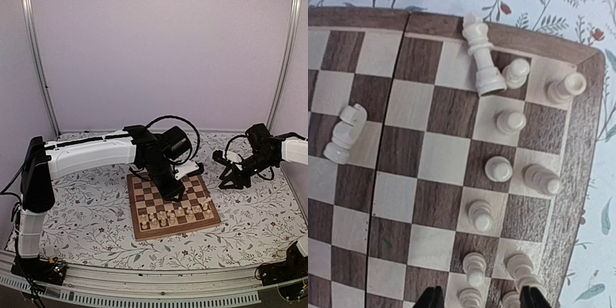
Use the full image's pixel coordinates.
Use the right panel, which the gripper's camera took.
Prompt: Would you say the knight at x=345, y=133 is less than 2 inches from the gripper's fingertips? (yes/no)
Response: No.

